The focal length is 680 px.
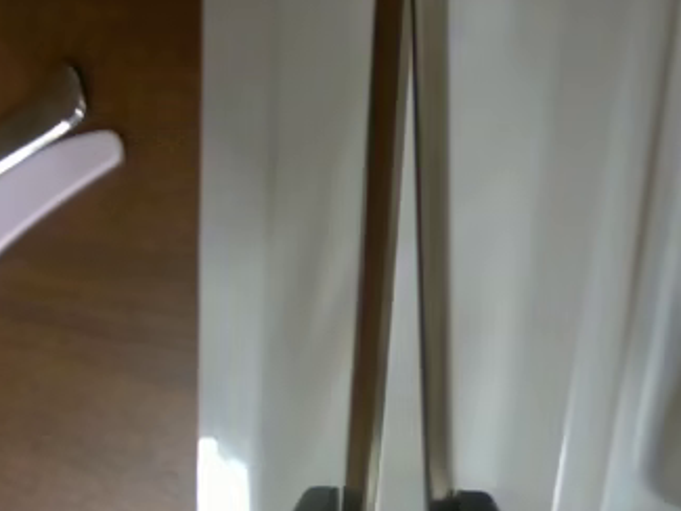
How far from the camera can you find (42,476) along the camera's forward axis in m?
0.276

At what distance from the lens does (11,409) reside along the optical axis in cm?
27.7

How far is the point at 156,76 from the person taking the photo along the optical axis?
0.217 meters

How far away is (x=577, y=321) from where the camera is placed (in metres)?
0.163

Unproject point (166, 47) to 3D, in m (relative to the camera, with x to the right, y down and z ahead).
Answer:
(-0.052, -0.063, 0.213)

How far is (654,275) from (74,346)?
0.200 metres

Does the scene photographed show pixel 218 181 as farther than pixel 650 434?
Yes

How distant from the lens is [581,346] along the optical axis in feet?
0.538

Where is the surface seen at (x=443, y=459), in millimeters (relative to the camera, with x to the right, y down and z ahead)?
(29, 58, 190)

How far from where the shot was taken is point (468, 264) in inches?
6.91

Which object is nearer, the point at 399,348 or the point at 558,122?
the point at 558,122

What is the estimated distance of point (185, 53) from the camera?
210mm

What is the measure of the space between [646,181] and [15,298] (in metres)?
0.225

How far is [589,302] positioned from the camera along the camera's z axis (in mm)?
161

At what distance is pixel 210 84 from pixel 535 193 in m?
0.103

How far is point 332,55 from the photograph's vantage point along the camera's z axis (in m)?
0.188

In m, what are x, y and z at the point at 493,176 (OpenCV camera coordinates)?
(0.039, -0.020, 0.169)

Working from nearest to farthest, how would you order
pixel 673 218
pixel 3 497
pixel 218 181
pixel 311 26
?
1. pixel 673 218
2. pixel 311 26
3. pixel 218 181
4. pixel 3 497

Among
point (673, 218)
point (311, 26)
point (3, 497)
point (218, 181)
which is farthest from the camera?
point (3, 497)

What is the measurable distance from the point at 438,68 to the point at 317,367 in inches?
3.69

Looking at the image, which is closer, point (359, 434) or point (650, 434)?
point (650, 434)

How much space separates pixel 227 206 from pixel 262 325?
3.8cm

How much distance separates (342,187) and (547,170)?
5.8cm
